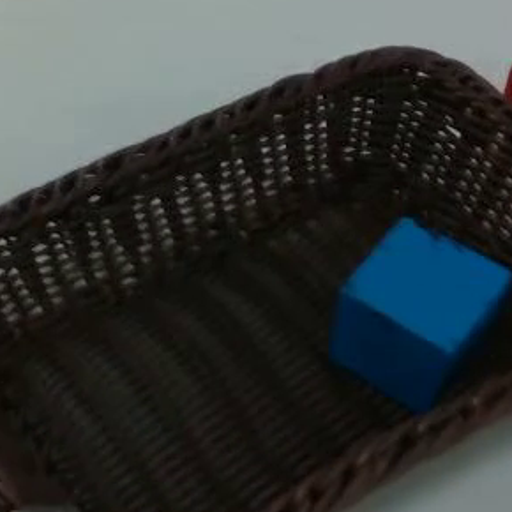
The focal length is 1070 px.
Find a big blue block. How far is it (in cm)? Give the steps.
Location: (422, 295)
Opposite edges: (367, 380), (455, 242)
Size in the image = sqrt((455 - 367)^2 + (380 - 242)^2) = 164 px
True size ≈ 6.8 cm
Distance from the camera = focal length * true size / size in the image = 1070 * 6.8 / 164 = 44.4 cm
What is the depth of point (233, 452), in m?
0.448
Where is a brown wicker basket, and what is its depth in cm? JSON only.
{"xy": [113, 336], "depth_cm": 49.0}
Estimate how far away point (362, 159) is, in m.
0.543
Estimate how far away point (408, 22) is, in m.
0.655
